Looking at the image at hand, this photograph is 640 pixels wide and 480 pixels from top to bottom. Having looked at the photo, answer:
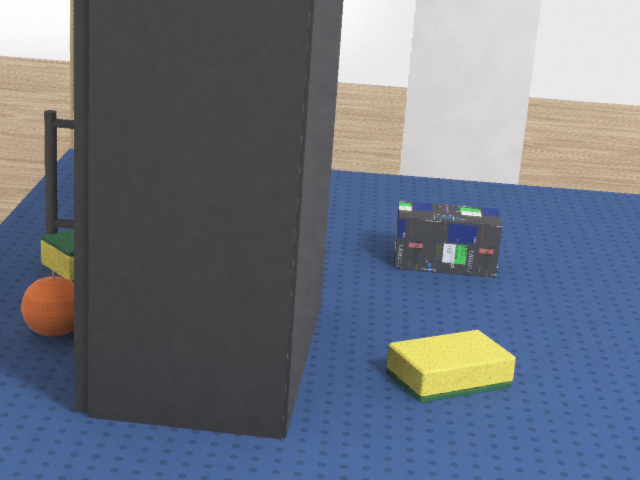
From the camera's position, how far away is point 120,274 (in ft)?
3.598

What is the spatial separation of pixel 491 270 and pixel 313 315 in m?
0.323

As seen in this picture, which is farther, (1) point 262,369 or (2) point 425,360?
(2) point 425,360

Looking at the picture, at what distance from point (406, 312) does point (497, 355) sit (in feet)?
0.652

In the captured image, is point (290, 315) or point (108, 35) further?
point (290, 315)

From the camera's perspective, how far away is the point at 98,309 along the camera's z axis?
1.111m

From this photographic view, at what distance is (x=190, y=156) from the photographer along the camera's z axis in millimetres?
1052

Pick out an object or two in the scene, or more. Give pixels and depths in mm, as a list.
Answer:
- sponge (450, 365): 1230 mm

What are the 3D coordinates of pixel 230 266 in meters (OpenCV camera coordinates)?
(-0.080, 0.024, 1.083)

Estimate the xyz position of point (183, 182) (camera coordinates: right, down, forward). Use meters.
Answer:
(-0.119, -0.050, 1.061)

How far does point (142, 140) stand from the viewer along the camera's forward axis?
3.451ft

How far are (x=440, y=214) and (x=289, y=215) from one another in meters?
0.532

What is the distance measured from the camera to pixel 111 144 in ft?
3.465

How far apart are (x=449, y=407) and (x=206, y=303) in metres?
0.284

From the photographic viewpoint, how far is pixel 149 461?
108.4 centimetres

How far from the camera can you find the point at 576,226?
1778mm

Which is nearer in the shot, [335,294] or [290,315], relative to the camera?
[290,315]

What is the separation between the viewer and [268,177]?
41.39 inches
